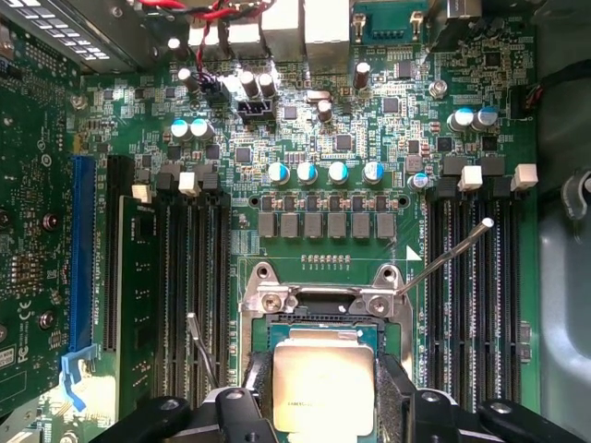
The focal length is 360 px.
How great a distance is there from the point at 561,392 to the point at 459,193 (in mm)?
87

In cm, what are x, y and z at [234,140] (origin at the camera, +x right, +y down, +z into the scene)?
(-2.8, -4.0, 17.0)

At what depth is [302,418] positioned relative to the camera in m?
0.153

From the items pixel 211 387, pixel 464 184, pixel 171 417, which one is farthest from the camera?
pixel 211 387

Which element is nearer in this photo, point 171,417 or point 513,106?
point 171,417

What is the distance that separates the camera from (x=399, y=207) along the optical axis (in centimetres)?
16.1

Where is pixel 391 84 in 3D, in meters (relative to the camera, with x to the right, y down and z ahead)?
(0.044, -0.064, 0.163)

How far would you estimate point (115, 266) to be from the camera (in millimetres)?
162

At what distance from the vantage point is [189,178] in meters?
0.152

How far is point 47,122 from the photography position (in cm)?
15.0

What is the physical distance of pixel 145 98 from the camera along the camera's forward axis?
175 millimetres

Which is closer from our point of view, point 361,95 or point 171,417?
point 171,417

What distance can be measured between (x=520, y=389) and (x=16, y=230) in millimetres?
210

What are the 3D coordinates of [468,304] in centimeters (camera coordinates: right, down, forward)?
(7.4, 3.4, 15.5)

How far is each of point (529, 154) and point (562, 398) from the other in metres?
0.099

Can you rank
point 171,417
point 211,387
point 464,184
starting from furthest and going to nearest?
point 211,387, point 464,184, point 171,417

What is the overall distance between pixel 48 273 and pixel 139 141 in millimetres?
71

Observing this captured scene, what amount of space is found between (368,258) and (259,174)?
63mm

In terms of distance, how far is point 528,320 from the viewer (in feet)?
0.502

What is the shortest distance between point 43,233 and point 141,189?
0.142ft

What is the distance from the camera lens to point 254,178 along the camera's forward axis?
16.8 cm

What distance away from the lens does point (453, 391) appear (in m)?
0.154
